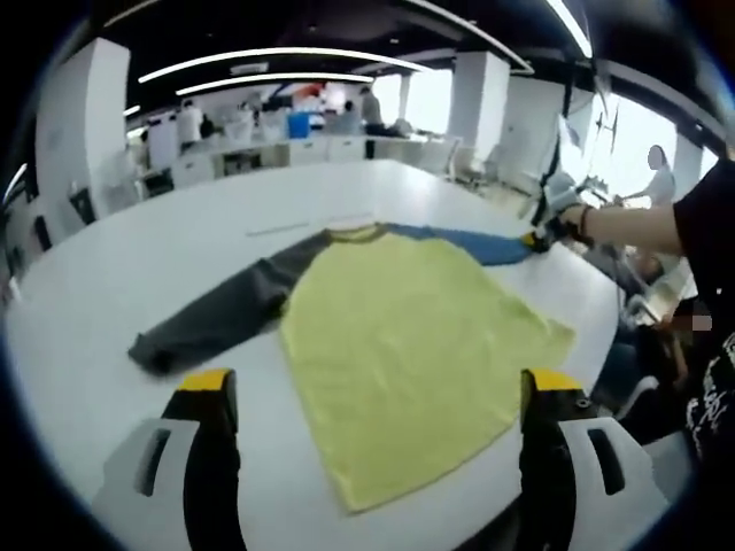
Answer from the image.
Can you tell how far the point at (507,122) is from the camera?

Approximately 369.2 cm

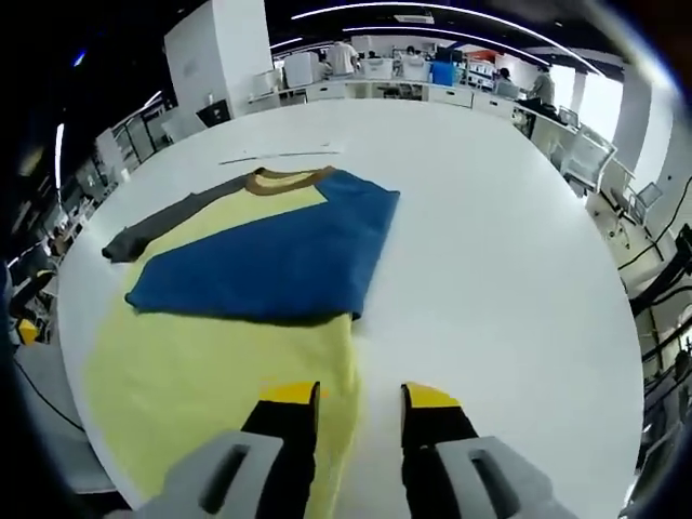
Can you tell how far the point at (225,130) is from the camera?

Approximately 67.4 cm

